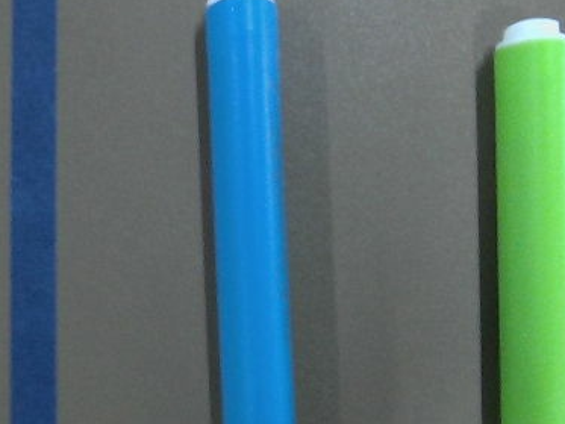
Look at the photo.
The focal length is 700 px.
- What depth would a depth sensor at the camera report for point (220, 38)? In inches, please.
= 6
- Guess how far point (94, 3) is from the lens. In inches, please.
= 6
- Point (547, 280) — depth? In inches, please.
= 6
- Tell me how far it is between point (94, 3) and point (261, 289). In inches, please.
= 3
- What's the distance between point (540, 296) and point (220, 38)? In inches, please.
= 3
